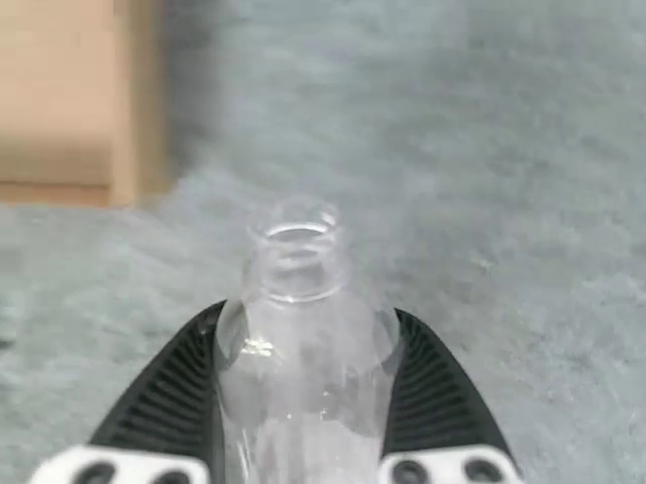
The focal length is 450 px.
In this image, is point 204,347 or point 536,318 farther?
point 536,318

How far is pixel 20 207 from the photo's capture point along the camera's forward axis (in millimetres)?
222

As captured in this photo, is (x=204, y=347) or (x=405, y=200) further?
(x=405, y=200)

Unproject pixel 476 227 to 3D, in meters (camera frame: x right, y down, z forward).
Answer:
(0.074, -0.008, 0.234)

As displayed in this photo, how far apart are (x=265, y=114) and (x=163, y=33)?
0.057 metres

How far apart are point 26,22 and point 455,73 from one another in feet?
0.652

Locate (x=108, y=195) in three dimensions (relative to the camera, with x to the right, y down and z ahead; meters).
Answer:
(-0.107, -0.023, 0.218)

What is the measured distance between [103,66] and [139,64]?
2.0 centimetres

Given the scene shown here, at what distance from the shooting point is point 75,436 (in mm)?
251

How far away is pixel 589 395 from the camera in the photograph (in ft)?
0.863

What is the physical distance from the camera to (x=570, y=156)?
22.8 centimetres

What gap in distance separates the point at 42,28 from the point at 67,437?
21.0cm

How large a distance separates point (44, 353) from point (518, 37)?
284 millimetres

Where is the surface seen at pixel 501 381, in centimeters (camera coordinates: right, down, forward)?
(9.5, 7.8, 25.8)

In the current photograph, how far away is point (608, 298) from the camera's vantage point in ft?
0.816

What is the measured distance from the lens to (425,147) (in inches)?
8.77

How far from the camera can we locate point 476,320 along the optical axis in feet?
0.811

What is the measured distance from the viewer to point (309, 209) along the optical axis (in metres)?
0.227

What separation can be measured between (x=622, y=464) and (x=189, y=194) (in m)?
0.298

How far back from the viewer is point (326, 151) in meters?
0.221

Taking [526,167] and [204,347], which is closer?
[204,347]
